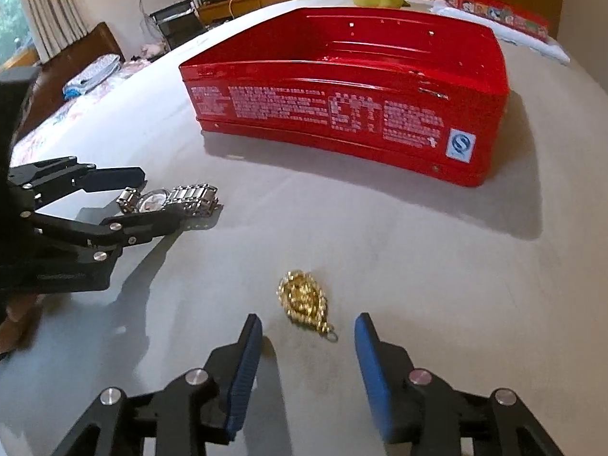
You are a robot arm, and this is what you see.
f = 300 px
The real-world width of the gold pendant is close to 1.9 centimetres.
The distance between the lens and the gold pendant is 13.2 centimetres.
A ruler laid along the gold pendant would read about 3.5 centimetres.
